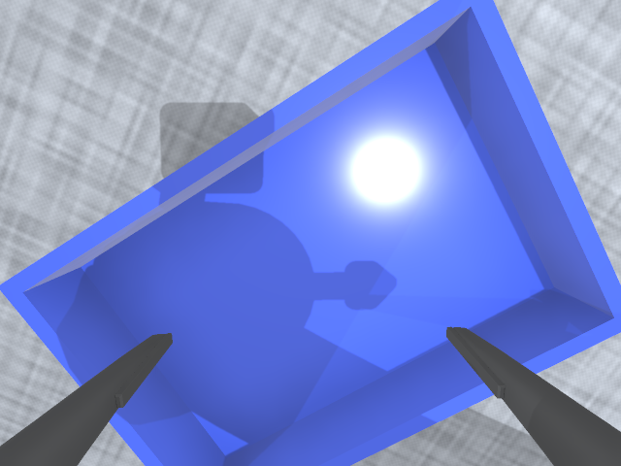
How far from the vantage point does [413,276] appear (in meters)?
0.18

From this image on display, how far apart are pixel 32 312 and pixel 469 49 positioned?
0.698 ft

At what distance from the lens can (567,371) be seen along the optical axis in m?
0.19

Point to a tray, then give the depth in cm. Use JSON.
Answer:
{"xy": [339, 260], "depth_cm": 17.7}

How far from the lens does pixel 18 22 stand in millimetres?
158

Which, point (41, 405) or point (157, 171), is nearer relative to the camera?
point (157, 171)

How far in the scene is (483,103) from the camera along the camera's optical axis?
0.478ft

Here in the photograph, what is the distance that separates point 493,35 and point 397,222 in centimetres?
8.6

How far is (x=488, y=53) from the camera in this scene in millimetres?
125

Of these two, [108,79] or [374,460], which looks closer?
[108,79]

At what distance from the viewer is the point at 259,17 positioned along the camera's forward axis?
6.18 inches

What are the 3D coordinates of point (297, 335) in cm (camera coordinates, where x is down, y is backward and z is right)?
(5.6, -18.6, -0.7)

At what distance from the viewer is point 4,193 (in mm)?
174

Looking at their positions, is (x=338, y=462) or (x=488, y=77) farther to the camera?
(x=338, y=462)

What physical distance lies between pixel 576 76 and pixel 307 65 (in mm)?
129

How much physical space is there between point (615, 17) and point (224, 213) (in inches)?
8.12

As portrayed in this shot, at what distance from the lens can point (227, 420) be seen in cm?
19.7

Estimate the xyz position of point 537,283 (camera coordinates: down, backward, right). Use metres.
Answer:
(0.027, -0.178, 0.120)
